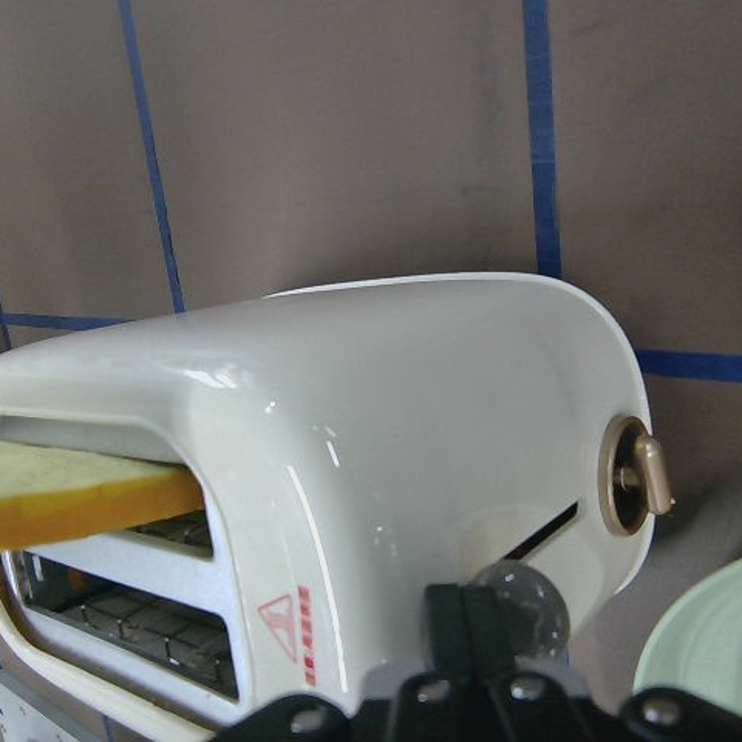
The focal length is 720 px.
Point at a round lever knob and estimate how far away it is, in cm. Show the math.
Location: (523, 608)
Opposite edges: (498, 563), (560, 654)
Size in the image = √((560 - 498)² + (654 - 563)²) = 110 px
Actual size ≈ 2.3 cm
Distance from the camera = focal length × actual size / size in the image = 720 × 2.3 / 110 = 15.1 cm
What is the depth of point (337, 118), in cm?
32.5
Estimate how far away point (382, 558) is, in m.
0.152
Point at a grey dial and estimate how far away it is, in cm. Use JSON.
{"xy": [631, 478], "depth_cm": 23.1}
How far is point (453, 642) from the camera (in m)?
0.131
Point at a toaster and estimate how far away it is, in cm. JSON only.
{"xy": [404, 401], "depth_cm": 17.2}
